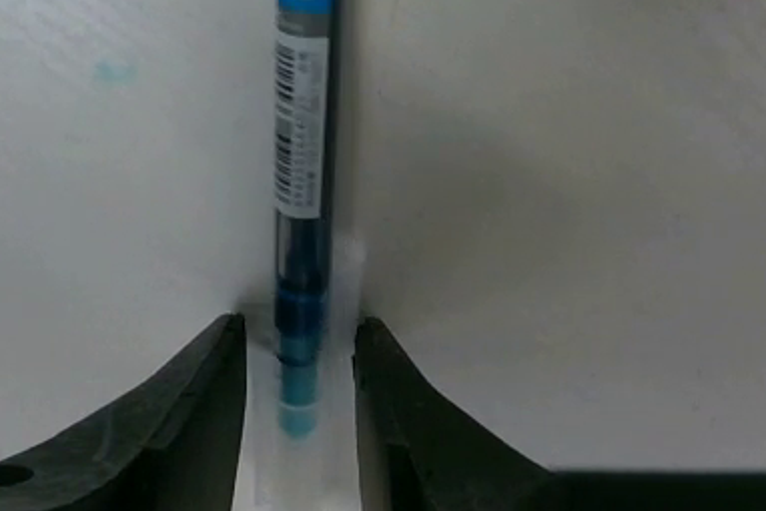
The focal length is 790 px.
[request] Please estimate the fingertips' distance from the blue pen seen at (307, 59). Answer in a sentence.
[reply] Distance from the claw tips to the blue pen seen at (307, 59) is estimated at 5.8 cm.
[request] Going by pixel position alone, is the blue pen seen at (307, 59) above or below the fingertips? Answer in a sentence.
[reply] The blue pen seen at (307, 59) appears above the fingertips in the camera image.
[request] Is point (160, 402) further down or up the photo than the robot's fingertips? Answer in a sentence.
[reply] Point (160, 402) is further down in the photo.
